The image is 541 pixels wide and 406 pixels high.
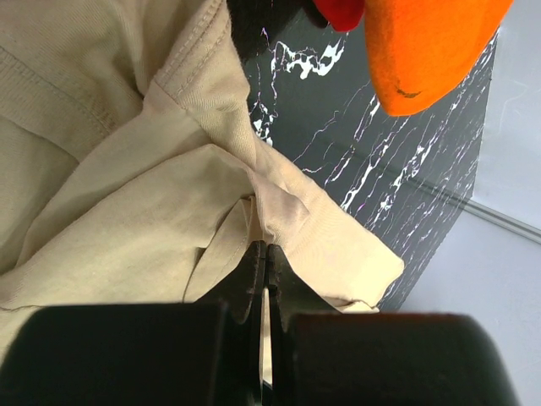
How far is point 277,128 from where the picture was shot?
0.20 metres

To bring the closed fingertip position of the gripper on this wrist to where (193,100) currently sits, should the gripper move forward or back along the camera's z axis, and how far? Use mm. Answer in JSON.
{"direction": "back", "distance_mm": 20}

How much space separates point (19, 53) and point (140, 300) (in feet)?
0.41

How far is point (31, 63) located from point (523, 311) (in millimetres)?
1074

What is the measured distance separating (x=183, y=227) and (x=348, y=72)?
0.16 m

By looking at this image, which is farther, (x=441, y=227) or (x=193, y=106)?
(x=441, y=227)

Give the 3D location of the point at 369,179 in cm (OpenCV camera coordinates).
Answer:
(10.3, -2.8, 34.7)

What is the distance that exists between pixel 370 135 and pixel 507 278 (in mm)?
825

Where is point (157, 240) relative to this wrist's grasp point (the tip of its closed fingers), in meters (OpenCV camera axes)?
(-0.054, -0.002, 0.012)

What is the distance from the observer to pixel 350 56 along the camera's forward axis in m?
0.22

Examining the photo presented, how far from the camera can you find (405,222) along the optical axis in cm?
53.1

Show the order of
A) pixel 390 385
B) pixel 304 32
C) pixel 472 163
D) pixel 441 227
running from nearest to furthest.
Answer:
pixel 390 385
pixel 304 32
pixel 472 163
pixel 441 227

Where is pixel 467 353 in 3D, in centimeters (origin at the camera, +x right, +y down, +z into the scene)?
(1.9, 1.4, 3.2)

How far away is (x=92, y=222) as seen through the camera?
0.439 feet

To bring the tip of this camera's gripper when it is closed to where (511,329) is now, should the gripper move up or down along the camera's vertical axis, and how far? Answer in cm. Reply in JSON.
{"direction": "down", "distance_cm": 29.6}

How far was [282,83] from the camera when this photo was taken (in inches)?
7.48

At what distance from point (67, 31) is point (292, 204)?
0.12 m

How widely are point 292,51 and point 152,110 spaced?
9.5 cm

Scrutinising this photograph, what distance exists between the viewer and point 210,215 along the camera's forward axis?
179 mm

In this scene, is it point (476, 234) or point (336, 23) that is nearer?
point (336, 23)

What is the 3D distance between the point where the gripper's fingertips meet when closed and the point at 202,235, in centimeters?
4.9

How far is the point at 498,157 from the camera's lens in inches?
27.00

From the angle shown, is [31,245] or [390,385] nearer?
[390,385]

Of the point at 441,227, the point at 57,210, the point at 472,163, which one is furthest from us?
the point at 441,227

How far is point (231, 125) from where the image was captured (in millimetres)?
154

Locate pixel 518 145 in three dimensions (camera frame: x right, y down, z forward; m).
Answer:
(0.461, -0.114, 0.609)

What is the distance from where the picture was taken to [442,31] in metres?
0.12
